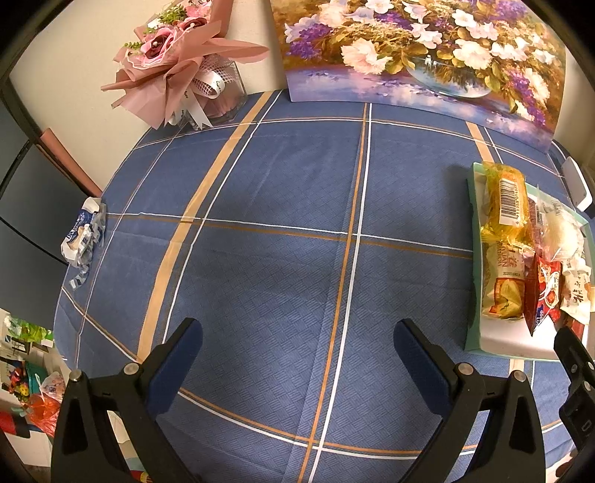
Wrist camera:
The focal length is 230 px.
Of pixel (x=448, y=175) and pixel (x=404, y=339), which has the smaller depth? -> pixel (x=404, y=339)
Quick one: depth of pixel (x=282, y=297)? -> 22.4 cm
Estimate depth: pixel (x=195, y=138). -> 40.8 cm
